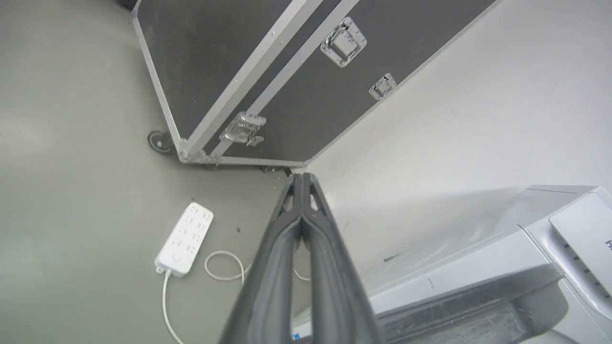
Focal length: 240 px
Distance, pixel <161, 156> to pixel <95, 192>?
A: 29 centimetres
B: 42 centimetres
A
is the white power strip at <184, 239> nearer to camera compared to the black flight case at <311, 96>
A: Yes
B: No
A
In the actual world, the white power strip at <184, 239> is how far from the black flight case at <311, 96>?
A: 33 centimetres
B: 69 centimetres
B
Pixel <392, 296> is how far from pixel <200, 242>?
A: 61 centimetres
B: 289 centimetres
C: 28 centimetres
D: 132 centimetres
A
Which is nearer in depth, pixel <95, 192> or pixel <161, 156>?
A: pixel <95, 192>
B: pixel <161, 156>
A
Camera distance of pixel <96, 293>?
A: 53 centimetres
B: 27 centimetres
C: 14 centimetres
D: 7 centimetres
A
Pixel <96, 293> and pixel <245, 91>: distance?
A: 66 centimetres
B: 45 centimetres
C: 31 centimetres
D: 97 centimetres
A
